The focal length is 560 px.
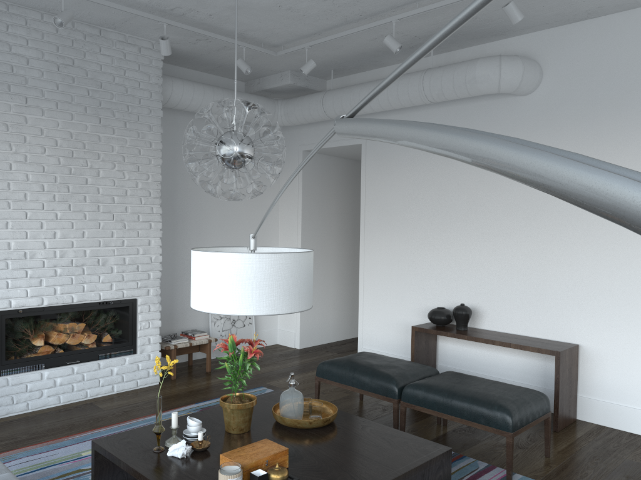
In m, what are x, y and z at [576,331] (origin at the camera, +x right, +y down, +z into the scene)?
(2.09, 0.75, 4.52)

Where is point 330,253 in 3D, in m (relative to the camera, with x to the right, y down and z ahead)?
(0.13, 0.17, 7.18)

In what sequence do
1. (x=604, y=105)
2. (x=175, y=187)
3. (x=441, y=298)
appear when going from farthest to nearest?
(x=175, y=187)
(x=441, y=298)
(x=604, y=105)

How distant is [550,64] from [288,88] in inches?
112

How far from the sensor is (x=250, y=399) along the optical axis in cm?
316

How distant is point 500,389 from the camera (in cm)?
369

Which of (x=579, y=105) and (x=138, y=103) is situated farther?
(x=138, y=103)

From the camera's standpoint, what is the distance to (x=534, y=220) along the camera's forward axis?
4759mm

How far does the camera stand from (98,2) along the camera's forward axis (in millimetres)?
4042

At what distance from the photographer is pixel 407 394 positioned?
3.87 meters

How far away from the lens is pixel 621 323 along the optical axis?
14.1 feet

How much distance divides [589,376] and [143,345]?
387 cm

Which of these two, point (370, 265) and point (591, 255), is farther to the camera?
point (370, 265)

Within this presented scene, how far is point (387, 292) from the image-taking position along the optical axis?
19.3 feet

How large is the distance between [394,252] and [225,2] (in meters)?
2.92

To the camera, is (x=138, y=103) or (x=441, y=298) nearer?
(x=138, y=103)

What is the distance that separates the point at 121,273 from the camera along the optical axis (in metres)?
4.98

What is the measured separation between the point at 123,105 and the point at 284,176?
2.47 m

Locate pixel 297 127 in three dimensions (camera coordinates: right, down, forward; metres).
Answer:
(-0.29, -1.38, 6.83)

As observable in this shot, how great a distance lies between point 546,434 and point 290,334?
371cm

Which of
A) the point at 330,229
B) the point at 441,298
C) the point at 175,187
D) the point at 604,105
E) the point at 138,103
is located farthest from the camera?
the point at 330,229

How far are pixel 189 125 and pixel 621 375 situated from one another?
369 cm

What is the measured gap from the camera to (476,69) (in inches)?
183
